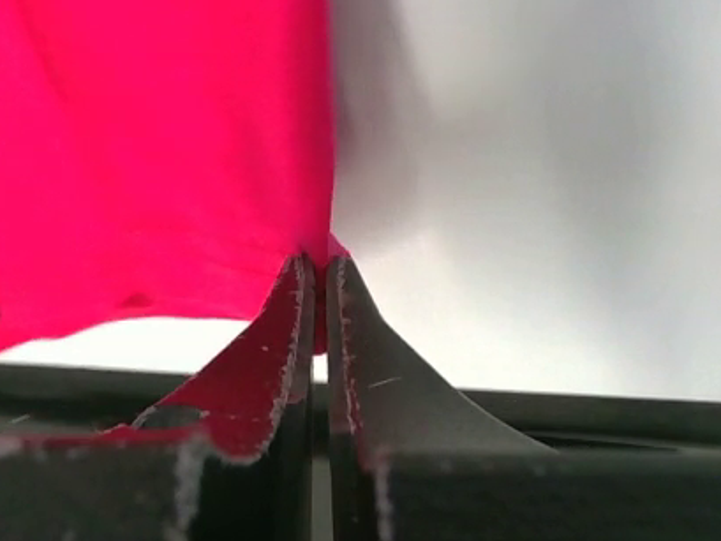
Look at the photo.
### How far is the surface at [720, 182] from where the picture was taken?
The camera is 5.5 in from the surface at [720, 182].

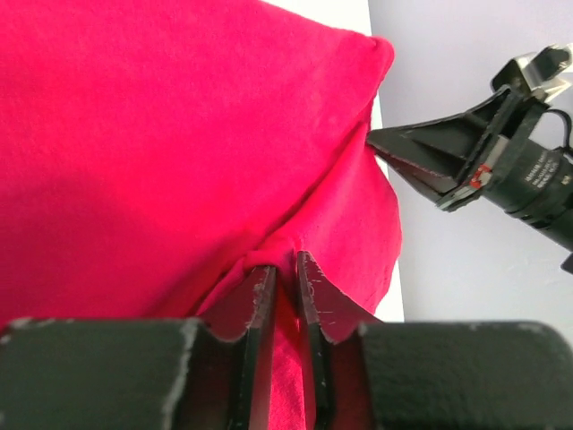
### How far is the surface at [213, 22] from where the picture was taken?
The camera is 4.9 in from the surface at [213, 22].

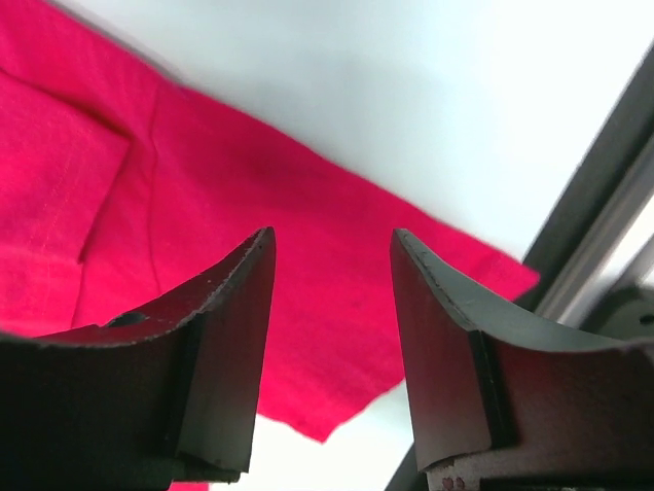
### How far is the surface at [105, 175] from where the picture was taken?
The camera is 7.2 in from the surface at [105, 175].

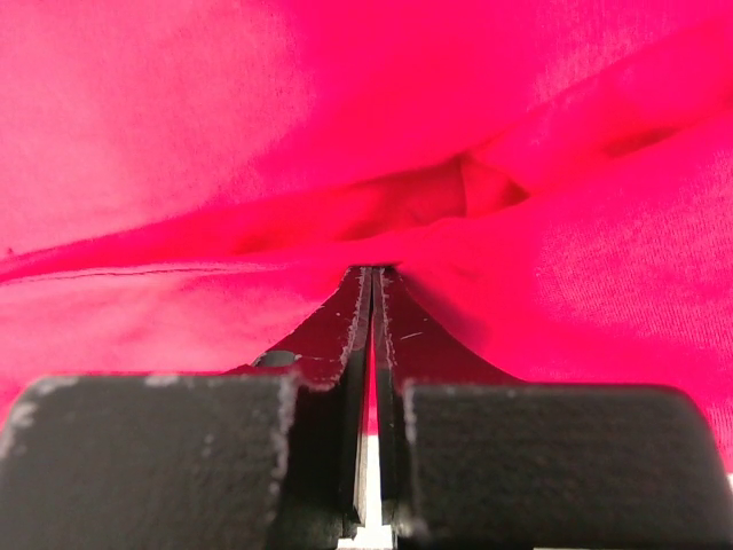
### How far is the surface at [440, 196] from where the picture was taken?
The camera is 6.3 in from the surface at [440, 196].

